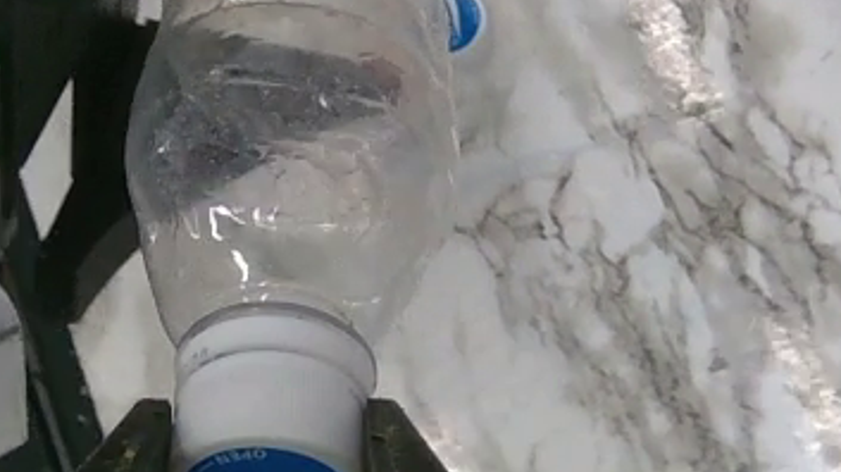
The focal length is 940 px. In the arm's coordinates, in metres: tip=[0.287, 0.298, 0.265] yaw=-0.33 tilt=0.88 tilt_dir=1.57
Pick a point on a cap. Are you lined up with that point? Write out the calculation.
Cap: at (275, 382)
Spot straight below the gripper: (273, 421)
Gap right in the image ≈ 0.006 m
Gap up in the image ≈ 0.008 m
Image right, in the arm's axes = (cos(yaw), sin(yaw)) = (cos(-0.33), sin(-0.33)) = (0.946, -0.324)
Image up, in the arm's axes = (-sin(yaw), cos(yaw)) = (0.324, 0.946)
Move = gap right * image right + gap up * image up = 0.006 * (0.946, -0.324) + 0.008 * (0.324, 0.946) = (0.008, 0.006) m
New position = tip + move = (0.287, 0.298) + (0.008, 0.006) = (0.295, 0.304) m
Length of the move = sqrt(0.008^2 + 0.006^2) = 0.010 m
Lined up (within 0.02 m)? 0.010 < 0.02, so yes
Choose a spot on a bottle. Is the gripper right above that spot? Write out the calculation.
Bottle: at (291, 148)
Spot straight below the gripper: (273, 421)
Gap right in the image ≈ -0.004 m
Gap up in the image ≈ 0.045 m
Image right, in the arm's axes = (cos(yaw), sin(yaw)) = (cos(-0.33), sin(-0.33)) = (0.946, -0.324)
Image up, in the arm's axes = (-sin(yaw), cos(yaw)) = (0.324, 0.946)
Move = gap right * image right + gap up * image up = -0.004 * (0.946, -0.324) + 0.045 * (0.324, 0.946) = (0.011, 0.044) m
New position = tip + move = (0.287, 0.298) + (0.011, 0.044) = (0.298, 0.342) m
Length of the move = sqrt(0.011^2 + 0.044^2) = 0.045 m
Lined up (within 0.02 m)? 0.045 >= 0.02, so no
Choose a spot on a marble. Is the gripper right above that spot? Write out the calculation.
Marble: at (737, 327)
Spot straight below the gripper: (273, 421)
Gap right in the image ≈ 0.081 m
Gap up in the image ≈ -0.005 m (as if seen from straight overhead; perspective puts the point's pixel above the landing spot)
Image right, in the arm's axes = (cos(yaw), sin(yaw)) = (cos(-0.33), sin(-0.33)) = (0.946, -0.324)
Image up, in the arm's axes = (-sin(yaw), cos(yaw)) = (0.324, 0.946)
Move = gap right * image right + gap up * image up = 0.081 * (0.946, -0.324) + (-0.005) * (0.324, 0.946) = (0.075, -0.031) m
New position = tip + move = (0.287, 0.298) + (0.075, -0.031) = (0.362, 0.267) m
Length of the move = sqrt(0.075^2 + (-0.031)^2) = 0.081 m
Lined up (within 0.02 m)? 0.081 >= 0.02, so no
